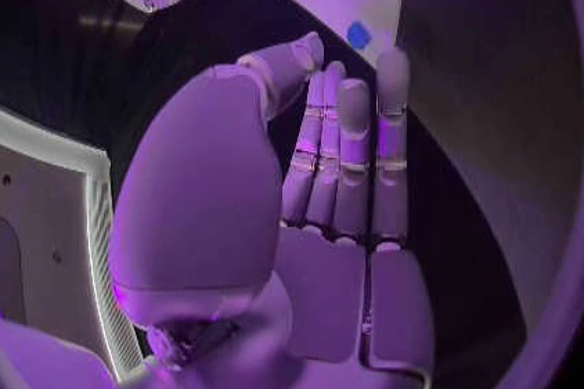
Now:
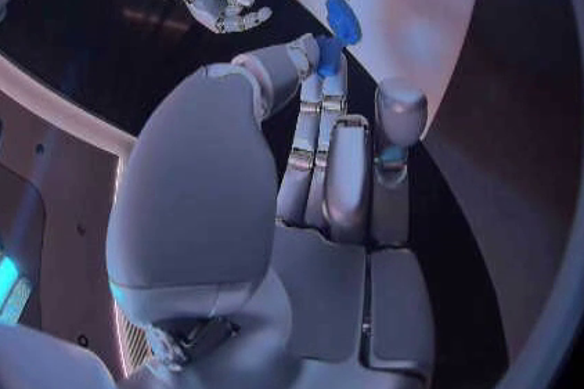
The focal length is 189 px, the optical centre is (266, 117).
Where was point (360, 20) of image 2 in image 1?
out of view
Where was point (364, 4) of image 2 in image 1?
out of view
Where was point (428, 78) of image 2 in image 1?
out of view
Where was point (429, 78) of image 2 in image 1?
out of view
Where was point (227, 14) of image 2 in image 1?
out of view
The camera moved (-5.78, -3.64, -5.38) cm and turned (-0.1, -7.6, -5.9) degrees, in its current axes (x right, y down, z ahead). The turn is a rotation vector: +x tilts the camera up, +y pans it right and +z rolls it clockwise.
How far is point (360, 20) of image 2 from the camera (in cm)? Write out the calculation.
In image 1: out of view, so can't triangulate
Depth by eye ≈ 20.0 cm
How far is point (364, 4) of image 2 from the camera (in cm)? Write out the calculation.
In image 1: out of view, so can't triangulate
Depth by eye ≈ 16.9 cm
